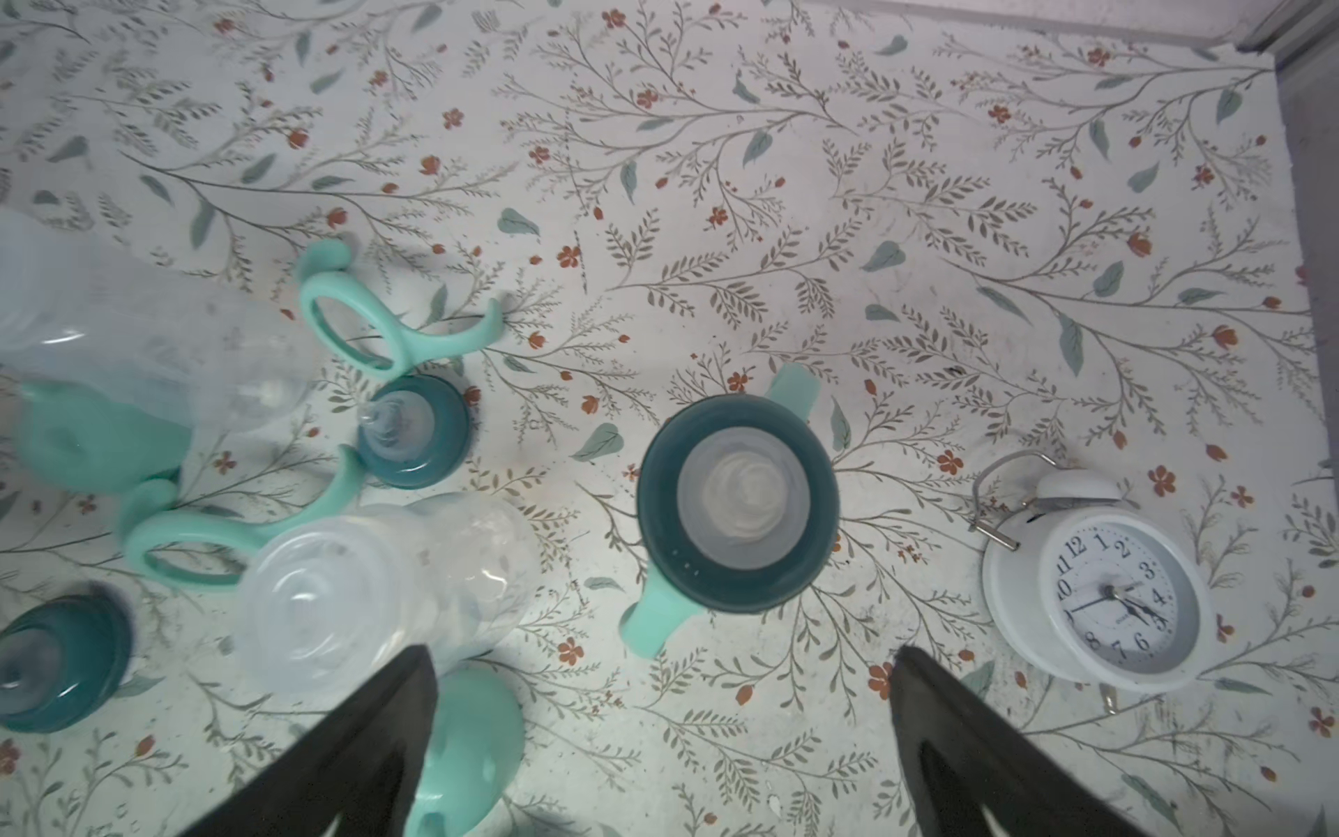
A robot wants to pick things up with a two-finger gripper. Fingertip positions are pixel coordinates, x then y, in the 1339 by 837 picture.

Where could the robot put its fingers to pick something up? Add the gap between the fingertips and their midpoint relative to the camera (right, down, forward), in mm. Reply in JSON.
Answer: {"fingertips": [[605, 527], [847, 573]], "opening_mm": 84, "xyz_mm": [21, 45, 162]}

